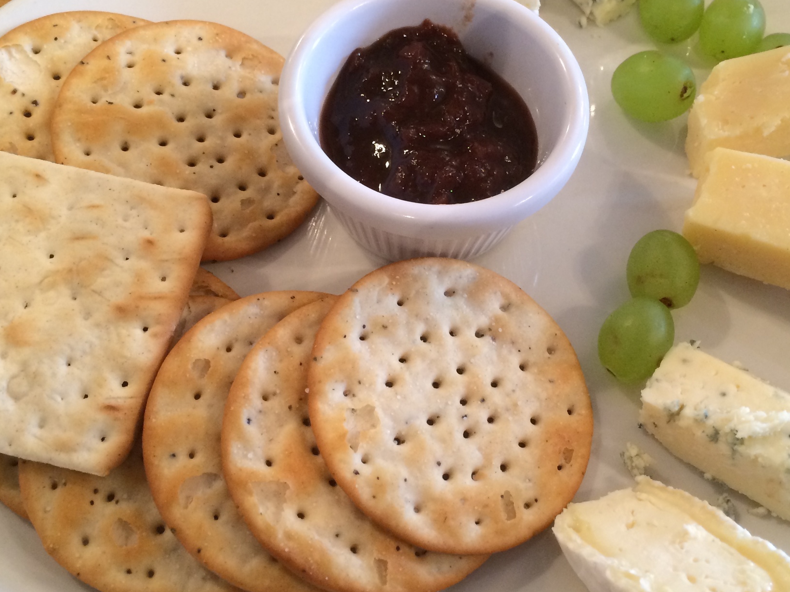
closer to camera (the round cracker at (198,445) vs the white ramekin at (486,43)) = The round cracker
the blue cheese wedge at (785,452) distance from viewpoint = 8.2 inches
